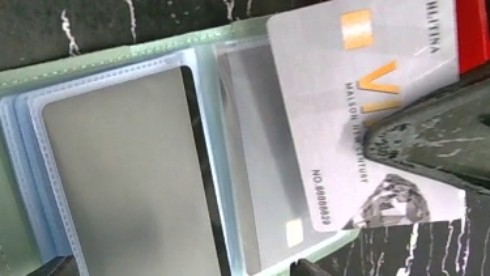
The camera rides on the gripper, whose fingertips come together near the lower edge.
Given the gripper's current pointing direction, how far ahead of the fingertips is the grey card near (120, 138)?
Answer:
approx. 1.3 in
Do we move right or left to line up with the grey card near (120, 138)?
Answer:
left
